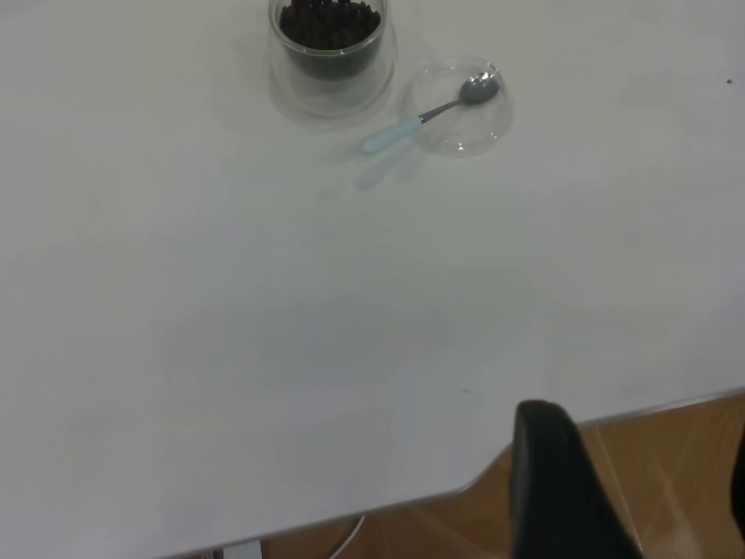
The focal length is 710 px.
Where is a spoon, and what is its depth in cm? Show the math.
Position in the image: (480, 87)
Edge pixels: (364, 142), (496, 80)
Span in pixels = sqrt((496 - 364)^2 + (142 - 80)^2) = 146 px
Actual span ≈ 11.8 cm
Depth = focal length * actual span / span in pixels = 710 * 11.8 / 146 = 57.4 cm
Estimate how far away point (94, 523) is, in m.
0.447
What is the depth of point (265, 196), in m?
0.545
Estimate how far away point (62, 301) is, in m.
0.509
